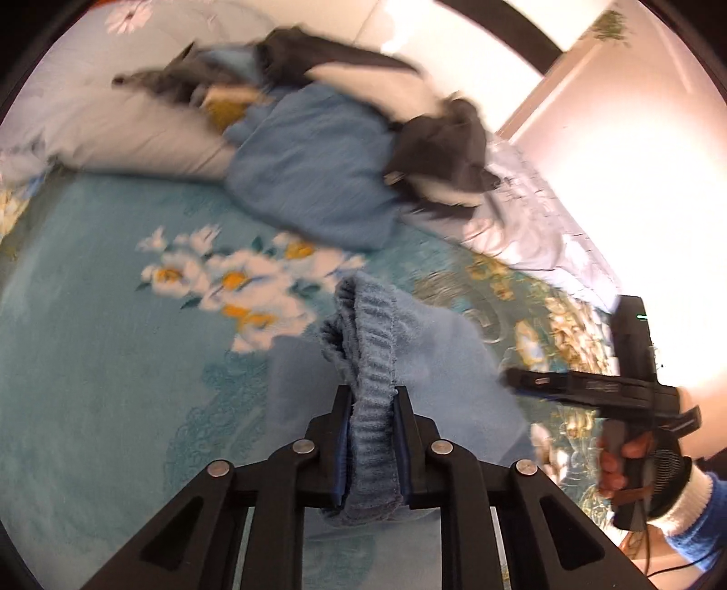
Operator: The point at [560, 267] and the point at [375, 199]: which is further from the camera?
Robot: I'd go with the point at [560, 267].
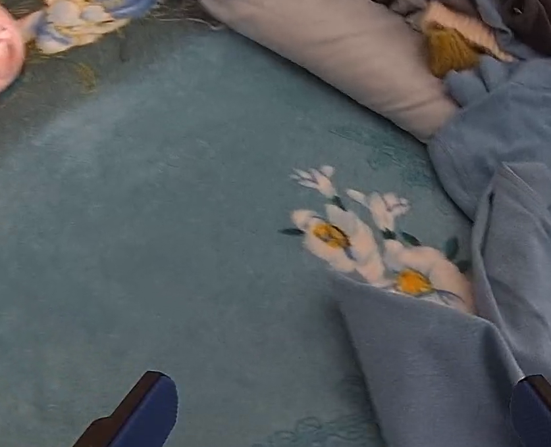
Operator: The point at [2, 267] and the point at [469, 1]: which is further from the camera?
Robot: I'd go with the point at [469, 1].
